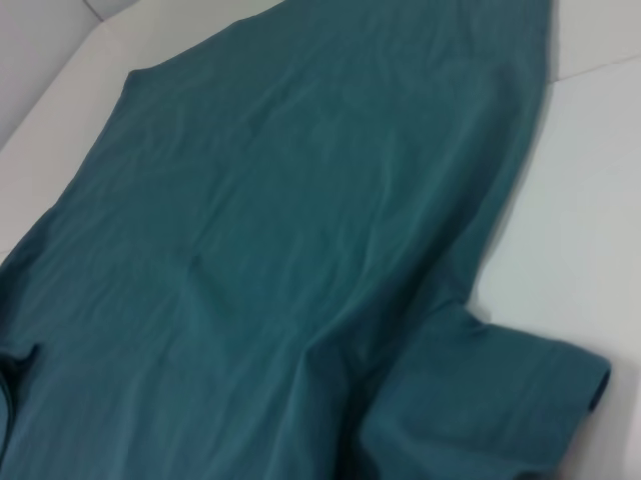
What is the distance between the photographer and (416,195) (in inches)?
13.73

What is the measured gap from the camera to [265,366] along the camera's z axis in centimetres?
32.6

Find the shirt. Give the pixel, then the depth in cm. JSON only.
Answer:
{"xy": [301, 251], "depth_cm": 37.6}

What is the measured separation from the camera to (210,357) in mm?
357

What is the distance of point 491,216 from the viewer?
1.001 ft

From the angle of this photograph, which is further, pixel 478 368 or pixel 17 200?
pixel 17 200

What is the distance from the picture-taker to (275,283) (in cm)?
36.9

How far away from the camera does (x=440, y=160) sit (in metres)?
0.358

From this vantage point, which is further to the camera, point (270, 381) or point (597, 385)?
point (270, 381)

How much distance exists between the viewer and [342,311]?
0.318m

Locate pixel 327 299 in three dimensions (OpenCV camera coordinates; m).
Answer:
(0.000, 0.031, 0.333)

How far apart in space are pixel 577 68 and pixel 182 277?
28.6 cm

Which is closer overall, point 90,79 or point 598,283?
point 598,283

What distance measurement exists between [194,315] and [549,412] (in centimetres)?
23.8

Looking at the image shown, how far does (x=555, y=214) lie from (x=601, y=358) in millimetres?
85

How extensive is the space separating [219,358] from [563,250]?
0.195 metres

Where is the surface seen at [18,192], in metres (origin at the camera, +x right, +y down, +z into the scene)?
(-0.384, -0.063, 0.766)

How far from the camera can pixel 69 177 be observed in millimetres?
699
